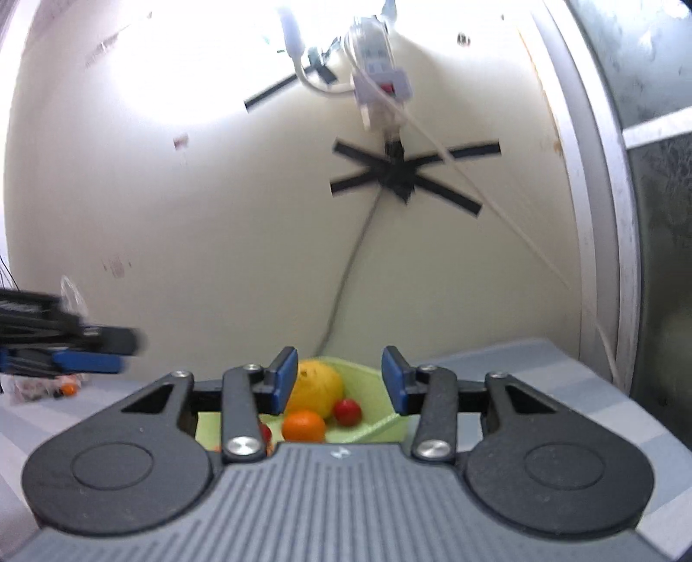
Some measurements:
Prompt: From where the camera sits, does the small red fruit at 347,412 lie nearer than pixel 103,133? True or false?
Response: True

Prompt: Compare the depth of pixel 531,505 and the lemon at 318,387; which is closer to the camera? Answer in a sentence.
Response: Pixel 531,505 is nearer the lens.

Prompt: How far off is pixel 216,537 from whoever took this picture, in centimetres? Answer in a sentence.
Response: It's roughly 3.4 cm from the lens.

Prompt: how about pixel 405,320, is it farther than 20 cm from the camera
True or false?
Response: True

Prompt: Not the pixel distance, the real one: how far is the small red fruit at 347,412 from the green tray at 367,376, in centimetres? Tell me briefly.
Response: Looks like 3.8 cm.

